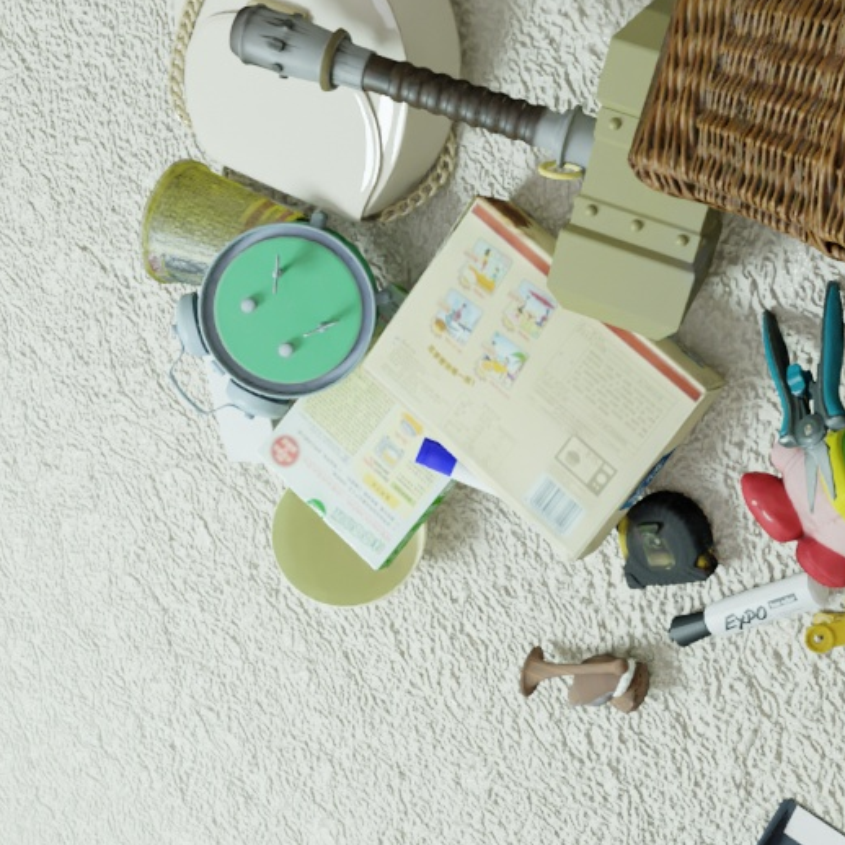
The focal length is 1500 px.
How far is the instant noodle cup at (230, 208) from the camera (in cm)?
113.6
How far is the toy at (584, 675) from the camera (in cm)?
109.7
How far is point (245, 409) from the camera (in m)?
1.201
